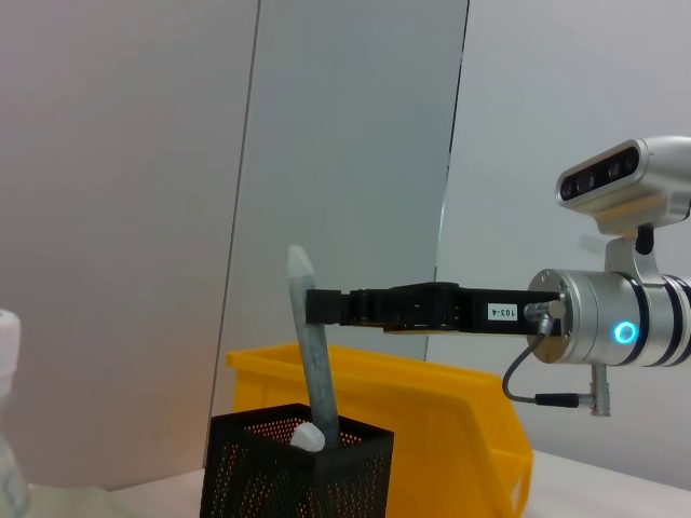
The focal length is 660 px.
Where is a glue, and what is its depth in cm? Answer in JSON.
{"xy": [310, 436], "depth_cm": 31.0}
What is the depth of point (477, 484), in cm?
43.0
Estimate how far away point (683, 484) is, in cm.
80.5
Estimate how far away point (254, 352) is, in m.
0.523
